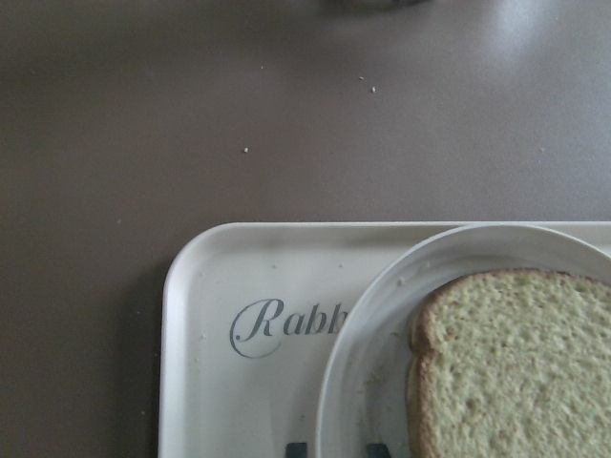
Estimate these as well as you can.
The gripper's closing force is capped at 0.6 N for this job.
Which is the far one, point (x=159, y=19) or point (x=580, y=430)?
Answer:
point (x=159, y=19)
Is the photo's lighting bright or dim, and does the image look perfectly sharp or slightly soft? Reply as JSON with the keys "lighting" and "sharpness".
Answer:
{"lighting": "dim", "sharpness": "slightly soft"}
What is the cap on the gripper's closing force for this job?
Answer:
The gripper's closing force is capped at 0.6 N.
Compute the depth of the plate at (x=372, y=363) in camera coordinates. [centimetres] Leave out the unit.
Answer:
20.9
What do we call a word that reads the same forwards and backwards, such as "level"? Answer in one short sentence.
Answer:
Such a word is called a palindrome.
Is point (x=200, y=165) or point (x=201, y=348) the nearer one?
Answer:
point (x=201, y=348)
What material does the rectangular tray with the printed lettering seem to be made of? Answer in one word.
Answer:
Plastic
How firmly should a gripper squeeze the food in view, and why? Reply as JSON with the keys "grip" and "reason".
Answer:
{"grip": "gentle", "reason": "bread is soft and can be crushed or torn"}
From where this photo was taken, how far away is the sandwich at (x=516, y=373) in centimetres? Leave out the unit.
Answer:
18.4
